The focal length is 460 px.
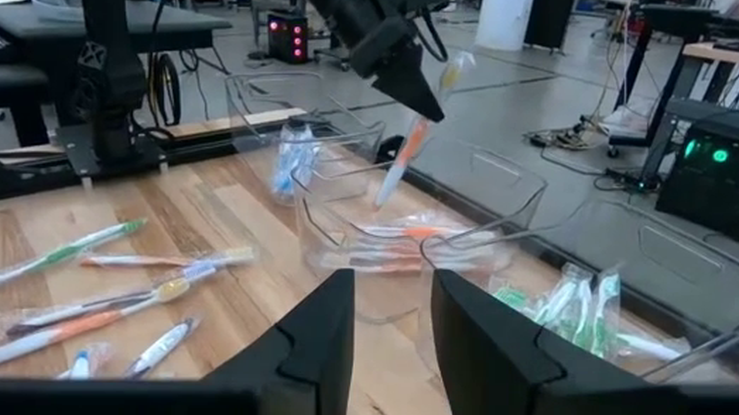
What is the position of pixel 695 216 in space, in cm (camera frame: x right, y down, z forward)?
(180.7, 5.1, 260.0)

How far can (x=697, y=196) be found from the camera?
2.582 meters

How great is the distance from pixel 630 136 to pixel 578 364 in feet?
12.096

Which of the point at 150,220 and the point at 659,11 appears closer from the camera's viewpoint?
the point at 150,220

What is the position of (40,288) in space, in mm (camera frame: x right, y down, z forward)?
(-328, 81, 441)

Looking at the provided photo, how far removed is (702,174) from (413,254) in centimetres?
267.7

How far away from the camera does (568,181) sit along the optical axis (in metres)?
2.934

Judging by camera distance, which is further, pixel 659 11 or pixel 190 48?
pixel 659 11

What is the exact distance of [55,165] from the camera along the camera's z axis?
63.4cm

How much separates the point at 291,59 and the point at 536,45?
3634 mm

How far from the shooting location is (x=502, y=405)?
0.224 ft

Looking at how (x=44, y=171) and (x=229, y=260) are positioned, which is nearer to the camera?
(x=229, y=260)

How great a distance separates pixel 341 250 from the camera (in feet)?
1.723

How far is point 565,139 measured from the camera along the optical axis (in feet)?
11.505

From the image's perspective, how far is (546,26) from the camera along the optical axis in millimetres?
6216

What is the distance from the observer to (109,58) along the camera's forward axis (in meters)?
0.576

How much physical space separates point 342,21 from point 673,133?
9.864 feet

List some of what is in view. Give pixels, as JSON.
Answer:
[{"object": "wrapped orange toothbrush", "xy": [409, 150]}]
